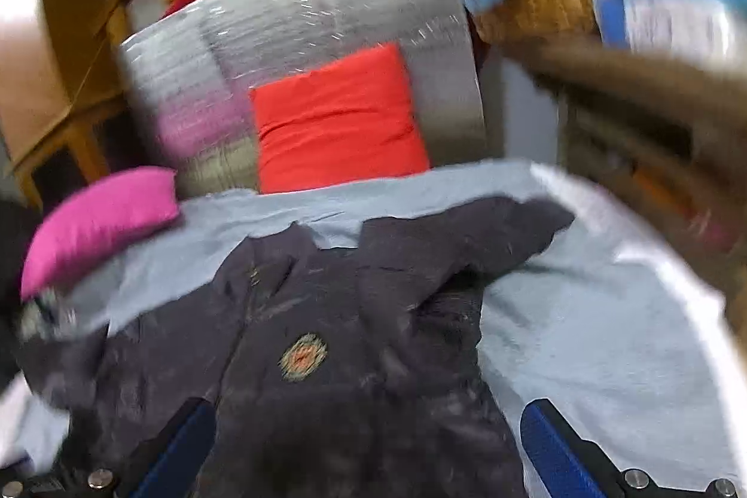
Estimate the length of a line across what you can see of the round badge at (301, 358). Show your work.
True span ~ 5.2 cm
Edges: (283, 376), (322, 340)
Apparent span = sqrt((322 - 283)**2 + (376 - 340)**2) = 53 px
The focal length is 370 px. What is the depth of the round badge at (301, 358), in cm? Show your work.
Distance = focal length * true span / apparent span = 370 * 5.2 / 53 = 36.3 cm
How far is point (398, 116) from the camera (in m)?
0.767
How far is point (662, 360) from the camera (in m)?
0.240
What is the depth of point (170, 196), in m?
0.653
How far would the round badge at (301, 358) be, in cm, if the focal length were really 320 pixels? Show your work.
Distance = focal length * true span / apparent span = 320 * 5.2 / 53 = 31.4 cm
